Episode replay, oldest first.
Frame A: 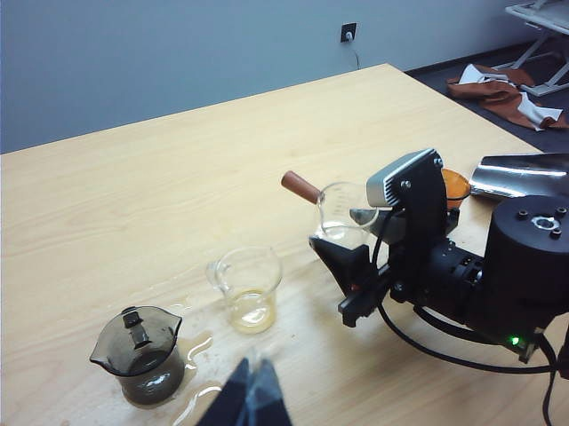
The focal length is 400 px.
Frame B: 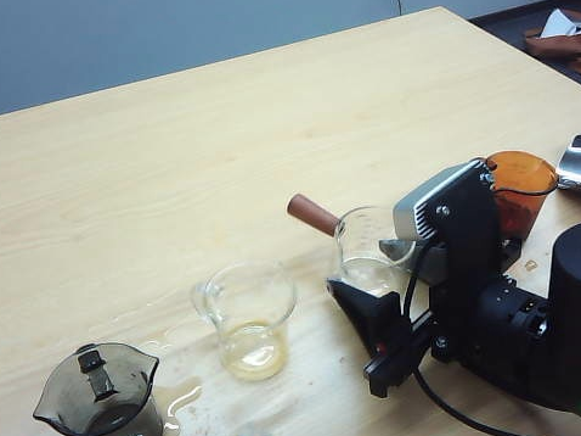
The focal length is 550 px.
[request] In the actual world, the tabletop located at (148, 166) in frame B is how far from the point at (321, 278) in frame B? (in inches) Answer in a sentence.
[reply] distance from the tabletop located at (148, 166) in frame B to the point at (321, 278) in frame B is roughly 8.8 inches
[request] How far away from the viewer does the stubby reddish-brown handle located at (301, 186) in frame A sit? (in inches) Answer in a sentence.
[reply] The camera's distance to the stubby reddish-brown handle located at (301, 186) in frame A comes out to 16.1 inches.
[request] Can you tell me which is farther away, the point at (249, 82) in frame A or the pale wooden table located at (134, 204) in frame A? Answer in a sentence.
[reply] When the point at (249, 82) in frame A and the pale wooden table located at (134, 204) in frame A are compared by camera distance, the farther is the point at (249, 82) in frame A.
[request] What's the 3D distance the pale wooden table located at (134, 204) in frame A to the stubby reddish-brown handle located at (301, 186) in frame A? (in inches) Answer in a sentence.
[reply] The direct distance between the pale wooden table located at (134, 204) in frame A and the stubby reddish-brown handle located at (301, 186) in frame A works out to 9.1 inches.
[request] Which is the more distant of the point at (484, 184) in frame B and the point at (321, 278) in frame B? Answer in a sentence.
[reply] Between the point at (484, 184) in frame B and the point at (321, 278) in frame B, the greater distance from the camera belongs to the point at (321, 278) in frame B.
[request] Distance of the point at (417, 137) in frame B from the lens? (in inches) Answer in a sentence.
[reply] The distance from the camera to the point at (417, 137) in frame B is 23.3 inches.
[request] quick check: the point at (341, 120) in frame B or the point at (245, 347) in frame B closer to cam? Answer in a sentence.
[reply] When the point at (341, 120) in frame B and the point at (245, 347) in frame B are compared by distance to the camera, the closer is the point at (245, 347) in frame B.
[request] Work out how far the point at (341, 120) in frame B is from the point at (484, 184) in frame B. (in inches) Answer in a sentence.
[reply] A straight line from the point at (341, 120) in frame B to the point at (484, 184) in frame B would be 11.8 inches long.
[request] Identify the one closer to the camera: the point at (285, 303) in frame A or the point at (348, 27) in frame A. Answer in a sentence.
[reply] Measured from the camera, the closer of the point at (285, 303) in frame A and the point at (348, 27) in frame A is the point at (285, 303) in frame A.
